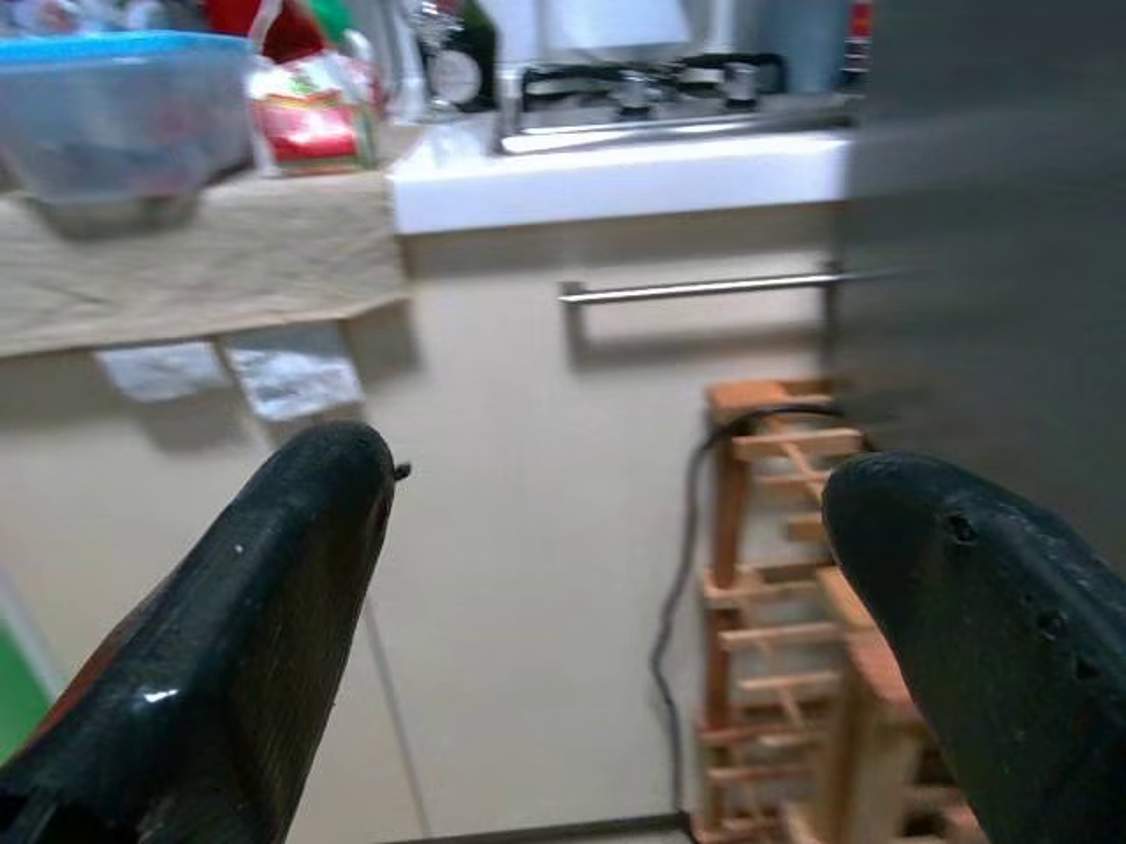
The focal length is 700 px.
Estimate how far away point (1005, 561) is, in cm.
6.7
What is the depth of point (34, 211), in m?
0.39
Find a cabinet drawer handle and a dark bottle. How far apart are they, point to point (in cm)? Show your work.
Cabinet drawer handle: at (576, 294), depth ≈ 45.4 cm
Dark bottle: at (463, 69), depth ≈ 77.9 cm
Gap in the image plane ≈ 32.9 cm
Depth gap = 77.9 - 45.4 = 32.5 cm
Total distance = √(gap in the image plane² + depth gap²) = √(32.9² + 32.5²) = 46.2 cm
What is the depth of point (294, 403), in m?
0.47
